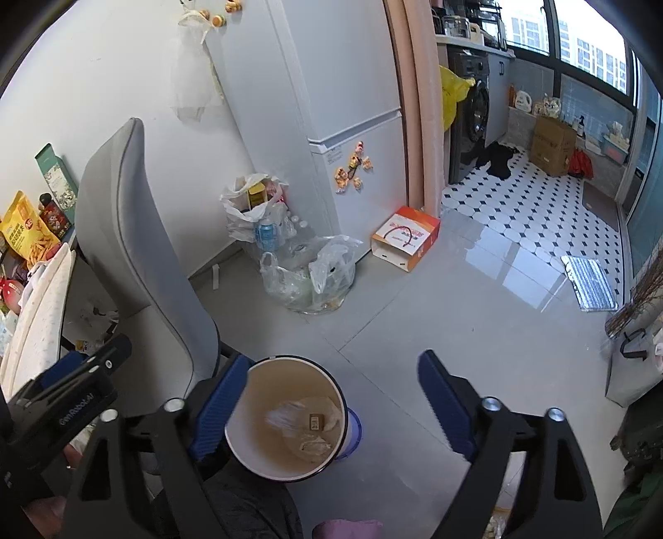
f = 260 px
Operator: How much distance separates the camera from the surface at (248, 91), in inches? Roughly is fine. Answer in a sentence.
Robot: The camera is separated from the surface at (248, 91) by 26 in.
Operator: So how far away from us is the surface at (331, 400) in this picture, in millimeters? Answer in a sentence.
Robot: Looking through the camera, the surface at (331, 400) is about 594 mm away.
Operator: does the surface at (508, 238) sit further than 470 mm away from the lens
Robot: yes
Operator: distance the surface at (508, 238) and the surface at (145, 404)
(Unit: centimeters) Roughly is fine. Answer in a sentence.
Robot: The direct distance between the surface at (508, 238) and the surface at (145, 404) works out to 155 cm.
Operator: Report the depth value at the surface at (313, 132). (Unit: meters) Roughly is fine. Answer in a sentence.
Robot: From the lens, the surface at (313, 132) is about 0.64 m away.
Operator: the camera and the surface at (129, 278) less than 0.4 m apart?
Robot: no
